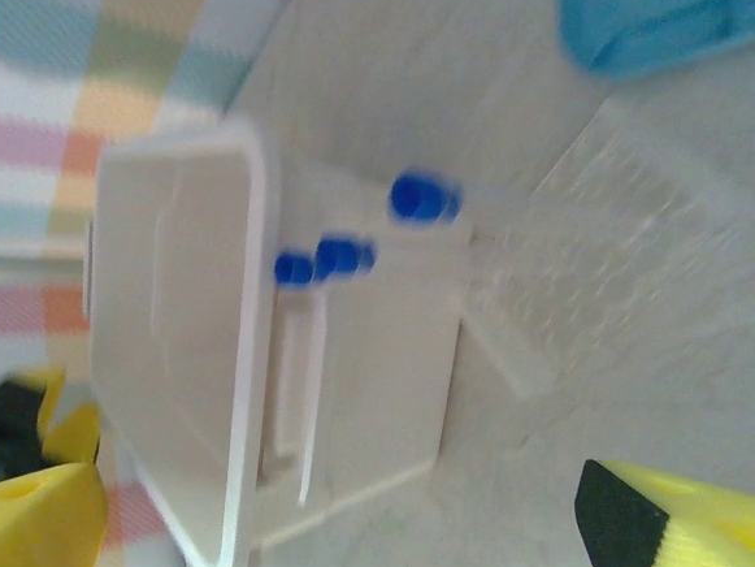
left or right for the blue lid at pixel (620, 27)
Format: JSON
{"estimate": "right"}
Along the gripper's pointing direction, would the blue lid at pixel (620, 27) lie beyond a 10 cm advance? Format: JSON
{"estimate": true}
